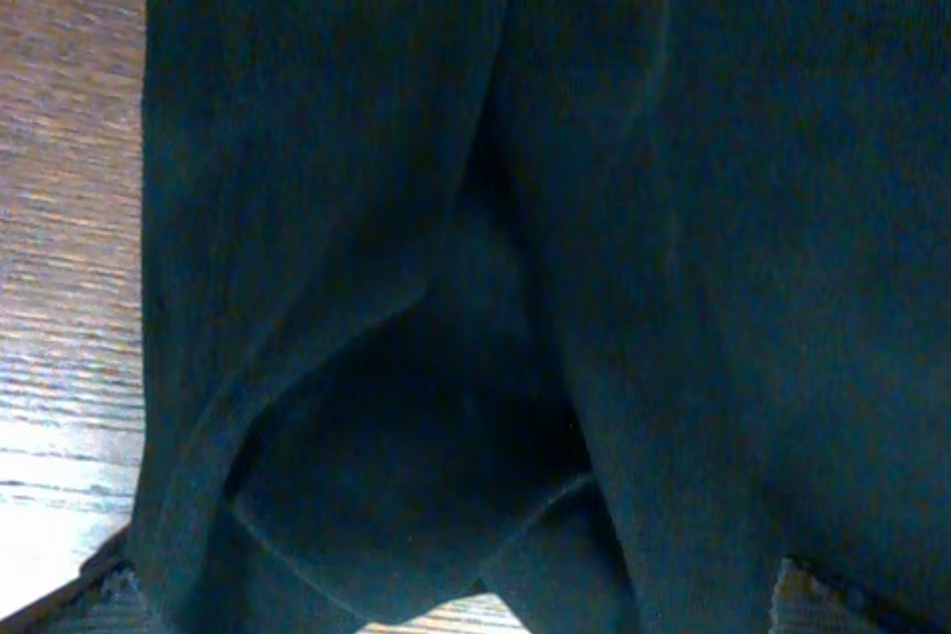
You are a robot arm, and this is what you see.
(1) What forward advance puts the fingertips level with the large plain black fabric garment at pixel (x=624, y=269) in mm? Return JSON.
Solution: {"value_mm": 60}
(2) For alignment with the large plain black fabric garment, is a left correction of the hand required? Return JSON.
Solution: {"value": false}
